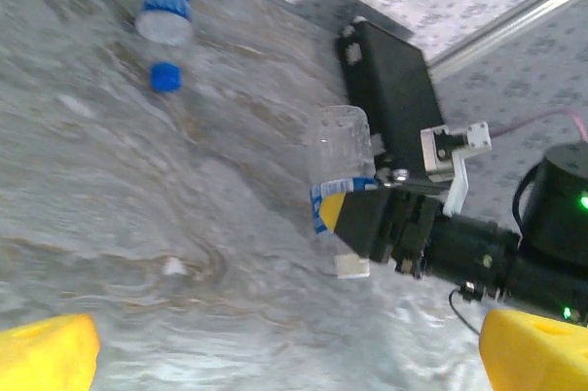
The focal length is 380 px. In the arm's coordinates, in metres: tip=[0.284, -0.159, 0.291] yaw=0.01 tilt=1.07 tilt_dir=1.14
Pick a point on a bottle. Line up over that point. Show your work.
Bottle: at (165, 17)
Going straight down, the gripper lands at: (63, 364)
Offset right in the picture ≈ 0.006 m
Offset up in the picture ≈ 0.330 m
Picture right, in the arm's axes = (cos(yaw), sin(yaw)) = (cos(0.01), sin(0.01)) = (1.000, 0.010)
Picture up, in the arm's axes = (-sin(yaw), cos(yaw)) = (-0.010, 1.000)
Move = offset right × picture right + offset up × picture up = 0.006 × (1.000, 0.010) + 0.330 × (-0.010, 1.000) = (0.003, 0.330) m
Target = tip + move = (0.284, -0.159) + (0.003, 0.330) = (0.287, 0.171) m
Length of the move = √(0.003² + 0.330²) = 0.330 m
Lined up to begin with (within 0.02 m)? 0.330 ≥ 0.02, so no
